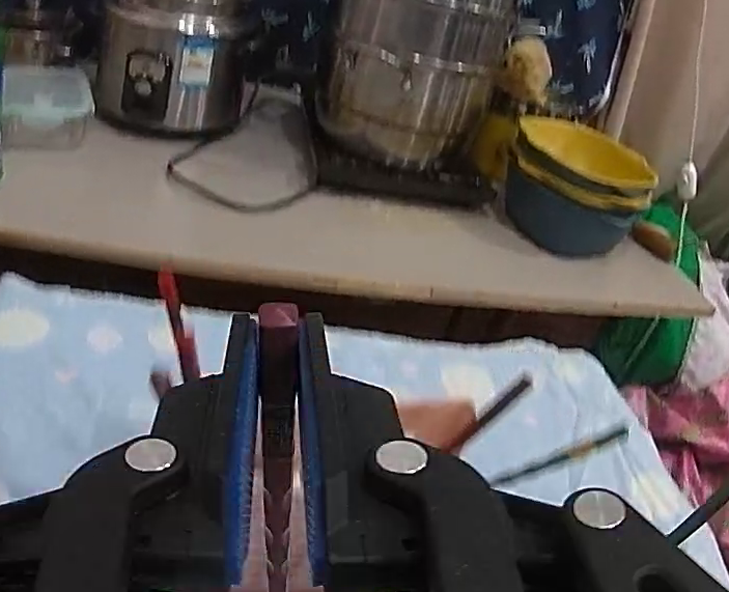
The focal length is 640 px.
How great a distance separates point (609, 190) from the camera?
832 mm

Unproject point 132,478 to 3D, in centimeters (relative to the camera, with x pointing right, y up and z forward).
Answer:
(-2.8, -2.4, 7.5)

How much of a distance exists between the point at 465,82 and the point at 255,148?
0.340m

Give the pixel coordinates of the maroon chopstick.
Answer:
[276,540]

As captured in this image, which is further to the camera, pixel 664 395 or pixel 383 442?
pixel 664 395

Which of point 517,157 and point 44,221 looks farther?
point 517,157

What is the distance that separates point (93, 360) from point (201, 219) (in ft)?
0.896

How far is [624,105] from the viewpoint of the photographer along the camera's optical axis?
115.8 centimetres

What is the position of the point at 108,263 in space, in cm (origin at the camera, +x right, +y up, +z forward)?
(-28.6, 3.0, 67.6)

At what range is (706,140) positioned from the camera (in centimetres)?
121.8

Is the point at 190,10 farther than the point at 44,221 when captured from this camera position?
Yes

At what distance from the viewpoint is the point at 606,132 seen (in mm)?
1187

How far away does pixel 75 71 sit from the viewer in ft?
2.928

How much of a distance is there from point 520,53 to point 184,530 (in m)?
1.036

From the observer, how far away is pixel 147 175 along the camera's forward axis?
806mm

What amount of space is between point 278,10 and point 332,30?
29.7cm

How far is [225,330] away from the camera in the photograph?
621 mm

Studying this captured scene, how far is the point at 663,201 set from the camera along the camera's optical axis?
1333 millimetres
